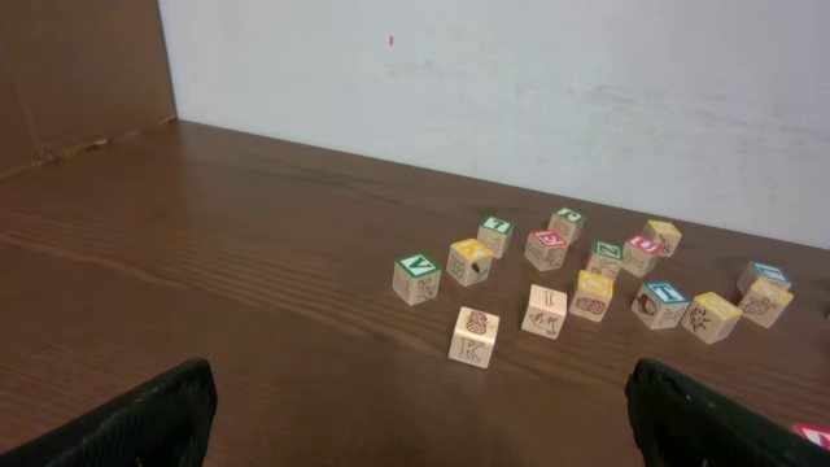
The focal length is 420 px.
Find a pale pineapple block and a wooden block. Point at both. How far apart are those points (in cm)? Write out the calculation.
Pale pineapple block: at (592, 297), depth ≈ 36.7 cm
Wooden block: at (546, 313), depth ≈ 33.8 cm
Offset across the image ≈ 4.9 cm
Depth offset = 36.7 - 33.8 = 2.9 cm
Total distance = sqrt(offset across the image^2 + depth offset^2) = sqrt(4.9^2 + 2.9^2) = 5.7 cm
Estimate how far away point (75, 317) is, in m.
0.31
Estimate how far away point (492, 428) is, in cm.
27.4
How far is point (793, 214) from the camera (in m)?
0.55
